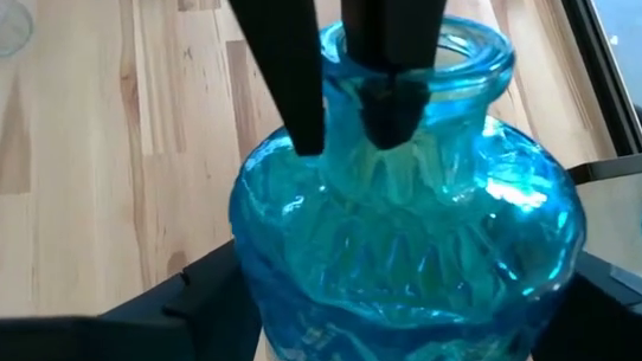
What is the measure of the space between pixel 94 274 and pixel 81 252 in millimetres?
22

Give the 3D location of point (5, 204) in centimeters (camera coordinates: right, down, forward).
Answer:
(-27.4, 2.0, 35.2)

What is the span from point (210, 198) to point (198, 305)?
0.311 m

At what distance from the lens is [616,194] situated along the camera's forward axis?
23.6 centimetres

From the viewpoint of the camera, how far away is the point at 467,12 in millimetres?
433

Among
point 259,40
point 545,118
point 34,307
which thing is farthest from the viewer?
point 545,118

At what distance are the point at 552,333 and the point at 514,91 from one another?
1.312 ft

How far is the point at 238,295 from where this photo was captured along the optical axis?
0.263 ft

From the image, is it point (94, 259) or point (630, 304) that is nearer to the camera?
point (630, 304)

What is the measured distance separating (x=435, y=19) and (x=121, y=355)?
0.184 feet

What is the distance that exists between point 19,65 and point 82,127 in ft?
0.287

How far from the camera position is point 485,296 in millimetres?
58

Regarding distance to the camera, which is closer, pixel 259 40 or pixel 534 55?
pixel 259 40

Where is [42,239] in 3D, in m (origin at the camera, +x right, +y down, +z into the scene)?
(-0.240, 0.051, 0.348)

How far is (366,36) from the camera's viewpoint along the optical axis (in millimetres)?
48

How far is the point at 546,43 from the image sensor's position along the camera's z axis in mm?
431

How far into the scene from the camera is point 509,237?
6.1 centimetres

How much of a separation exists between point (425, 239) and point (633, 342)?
0.037 meters

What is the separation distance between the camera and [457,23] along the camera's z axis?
67 millimetres

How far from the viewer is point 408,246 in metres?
0.061

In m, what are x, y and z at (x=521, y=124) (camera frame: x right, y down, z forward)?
(0.221, -0.061, 0.404)

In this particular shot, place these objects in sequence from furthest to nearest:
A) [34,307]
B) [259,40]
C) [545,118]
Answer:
[545,118], [34,307], [259,40]

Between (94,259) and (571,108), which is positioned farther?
(571,108)
